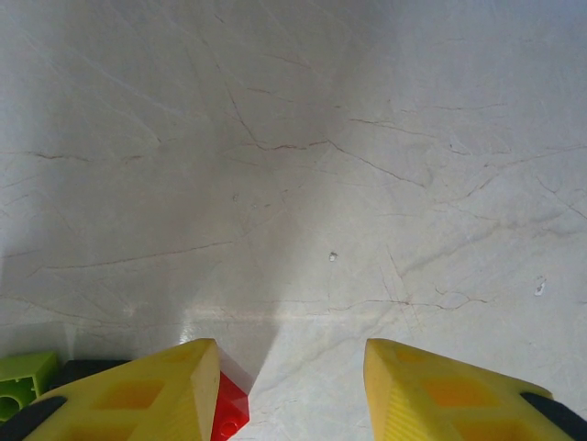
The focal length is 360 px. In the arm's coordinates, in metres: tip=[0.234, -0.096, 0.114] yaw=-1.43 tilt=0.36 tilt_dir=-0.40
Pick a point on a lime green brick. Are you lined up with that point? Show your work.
Lime green brick: pixel (25, 374)
Where the gripper would land: (253, 262)
Gap right in the picture ≈ -0.105 m
Gap up in the picture ≈ -0.041 m
Picture right, in the arm's axes = (cos(yaw), sin(yaw)) = (cos(-1.43), sin(-1.43)) = (0.140, -0.990)
Picture up, in the arm's axes = (-sin(yaw), cos(yaw)) = (0.990, 0.140)
Move = gap right × picture right + gap up × picture up = -0.105 × (0.140, -0.990) + (-0.041) × (0.990, 0.140) = (-0.055, 0.098) m
Goal = tip + move = (0.234, -0.096) + (-0.055, 0.098) = (0.179, 0.002) m
Length of the move = √((-0.055)² + 0.098²) = 0.112 m
Lined up (within 0.02 m)? 0.112 ≥ 0.02, so no
